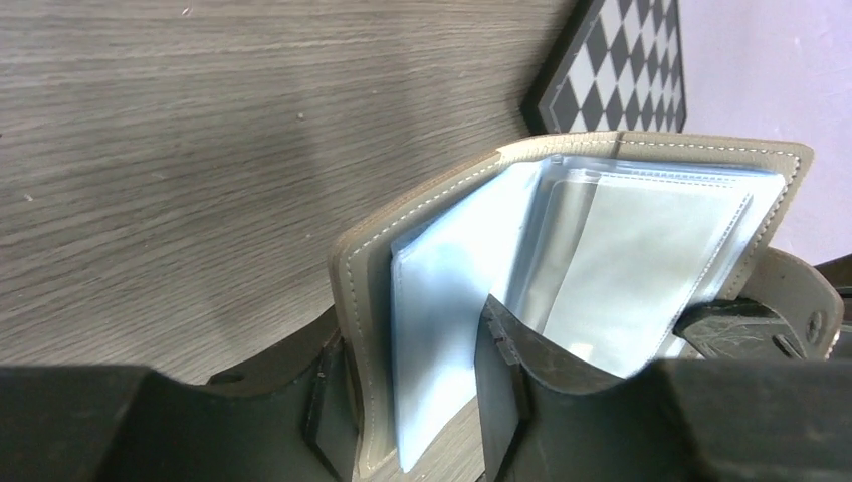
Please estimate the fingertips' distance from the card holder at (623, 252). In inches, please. It measures 2.7 inches.
